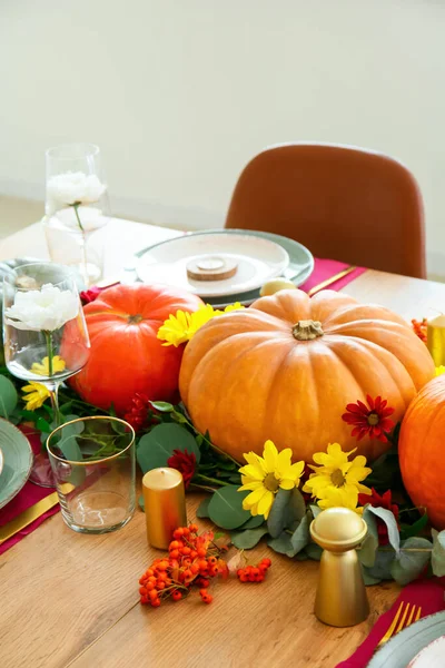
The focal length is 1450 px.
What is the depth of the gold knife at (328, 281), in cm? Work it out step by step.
Opposite edges: (308, 294), (354, 266)
Actual span across the view: about 6.7 cm
Span in pixels = sqrt((354 - 308)^2 + (294 - 266)^2) = 54 px
Depth = focal length * actual span / span in pixels = 1450 * 6.7 / 54 = 179.9 cm
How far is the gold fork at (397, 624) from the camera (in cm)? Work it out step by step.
Opposite edges: (404, 601), (379, 646)
Actual span across the view: about 4.1 cm
Span in pixels = sqrt((404 - 379)^2 + (646 - 601)^2) = 51 px
Depth = focal length * actual span / span in pixels = 1450 * 4.1 / 51 = 116.6 cm
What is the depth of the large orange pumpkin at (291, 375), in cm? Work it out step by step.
Opposite edges: (178, 375), (435, 375)
Actual span across the view: about 23.0 cm
Span in pixels = 435 - 178 = 257 px
Depth = focal length * actual span / span in pixels = 1450 * 23.0 / 257 = 129.8 cm
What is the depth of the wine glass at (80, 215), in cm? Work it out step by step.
Opposite edges: (87, 144), (87, 286)
Actual span across the view: about 16.6 cm
Span in pixels = 286 - 144 = 142 px
Depth = focal length * actual span / span in pixels = 1450 * 16.6 / 142 = 169.5 cm
